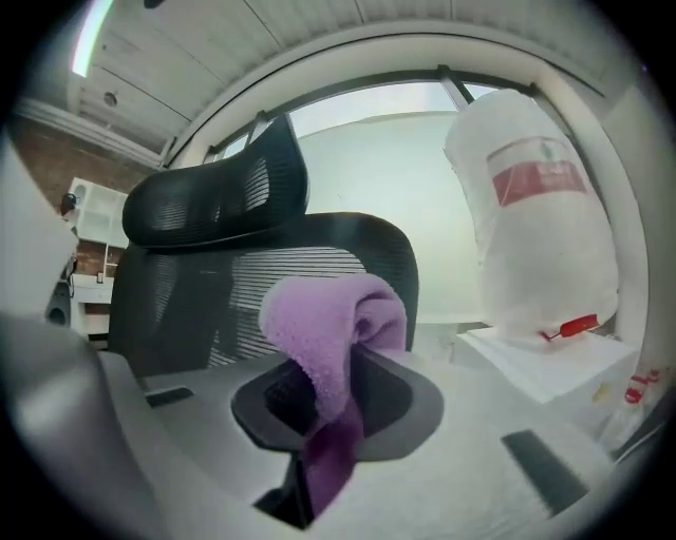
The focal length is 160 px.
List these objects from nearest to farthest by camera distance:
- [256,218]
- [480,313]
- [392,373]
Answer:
1. [392,373]
2. [256,218]
3. [480,313]

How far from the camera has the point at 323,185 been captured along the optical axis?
907 millimetres

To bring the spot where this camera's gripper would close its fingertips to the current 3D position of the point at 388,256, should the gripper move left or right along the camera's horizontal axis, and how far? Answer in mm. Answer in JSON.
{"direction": "right", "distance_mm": 56}

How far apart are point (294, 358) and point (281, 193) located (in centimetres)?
15.3

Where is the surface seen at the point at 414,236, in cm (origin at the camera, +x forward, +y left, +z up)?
(71.8, -36.7, 14.4)

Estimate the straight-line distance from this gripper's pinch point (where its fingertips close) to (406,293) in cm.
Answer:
8.4

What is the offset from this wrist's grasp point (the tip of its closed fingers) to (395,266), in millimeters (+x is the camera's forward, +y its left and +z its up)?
(41, -62, 53)

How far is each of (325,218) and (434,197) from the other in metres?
0.783

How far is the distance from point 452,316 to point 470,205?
0.587 m

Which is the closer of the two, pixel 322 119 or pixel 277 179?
pixel 277 179

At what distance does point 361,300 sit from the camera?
0.096 m

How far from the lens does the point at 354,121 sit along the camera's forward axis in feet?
2.896

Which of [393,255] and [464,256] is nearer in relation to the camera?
[393,255]

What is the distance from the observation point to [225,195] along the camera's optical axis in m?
0.203

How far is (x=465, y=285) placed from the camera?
62.5 centimetres

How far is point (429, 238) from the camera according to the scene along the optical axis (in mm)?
694

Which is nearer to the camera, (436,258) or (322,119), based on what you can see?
(436,258)

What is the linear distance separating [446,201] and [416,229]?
21.5 centimetres

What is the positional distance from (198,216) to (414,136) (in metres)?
1.107

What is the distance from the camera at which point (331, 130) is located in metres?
0.936

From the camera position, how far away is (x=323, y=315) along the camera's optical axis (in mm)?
83

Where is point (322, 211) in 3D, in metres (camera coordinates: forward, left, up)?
(0.895, 0.090, 0.321)

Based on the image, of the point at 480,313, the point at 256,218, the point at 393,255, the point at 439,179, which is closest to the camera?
the point at 393,255

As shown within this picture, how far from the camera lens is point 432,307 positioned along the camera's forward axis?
671mm

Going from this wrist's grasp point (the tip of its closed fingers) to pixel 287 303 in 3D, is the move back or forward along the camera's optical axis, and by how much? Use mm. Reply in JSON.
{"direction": "back", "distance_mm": 20}

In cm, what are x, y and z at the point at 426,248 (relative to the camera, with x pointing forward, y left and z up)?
(69.7, -41.6, 8.7)

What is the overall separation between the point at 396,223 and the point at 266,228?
71.1 centimetres
